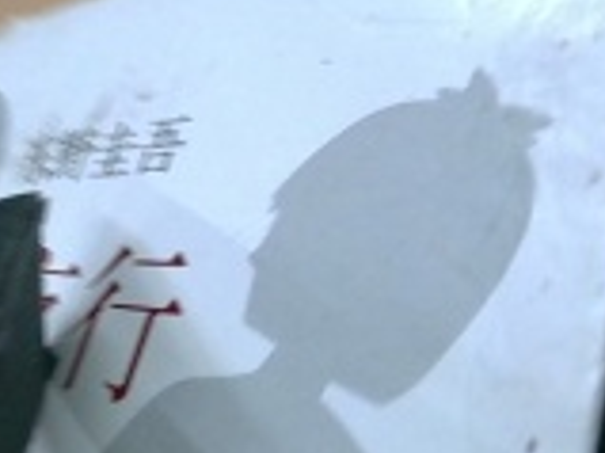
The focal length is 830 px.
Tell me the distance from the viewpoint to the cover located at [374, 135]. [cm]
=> 12.1 centimetres.
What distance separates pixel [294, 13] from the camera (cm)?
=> 16.3 centimetres.
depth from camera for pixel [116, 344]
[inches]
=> 5.0 inches.
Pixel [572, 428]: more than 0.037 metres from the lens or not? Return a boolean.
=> True
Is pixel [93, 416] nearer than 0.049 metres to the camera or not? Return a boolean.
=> False
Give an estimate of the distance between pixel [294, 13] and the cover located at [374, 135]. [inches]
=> 2.0 inches.
